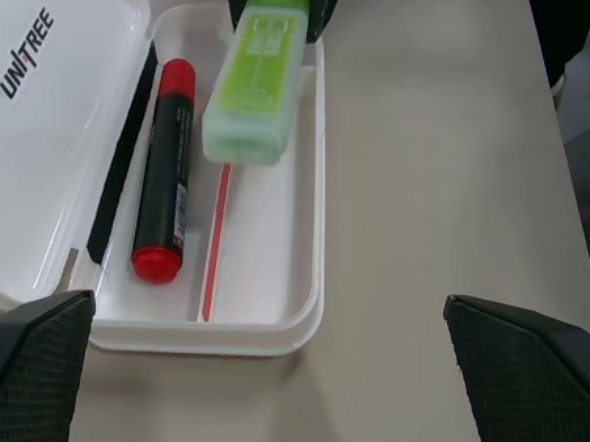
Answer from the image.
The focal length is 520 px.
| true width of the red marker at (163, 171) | 0.017 meters |
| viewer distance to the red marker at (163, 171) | 0.211 meters |
